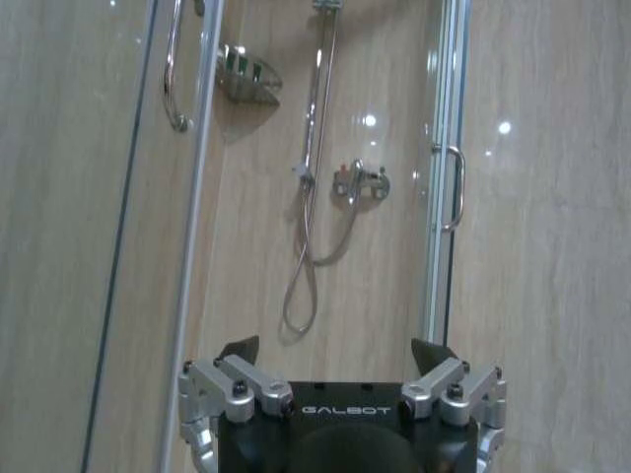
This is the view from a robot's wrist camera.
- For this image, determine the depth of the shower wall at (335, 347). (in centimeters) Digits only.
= 103.4
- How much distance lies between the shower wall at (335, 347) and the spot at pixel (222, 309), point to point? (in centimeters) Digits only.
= 40.9
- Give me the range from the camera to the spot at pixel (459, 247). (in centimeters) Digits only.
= 101.8
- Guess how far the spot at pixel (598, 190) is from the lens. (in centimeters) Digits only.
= 96.9
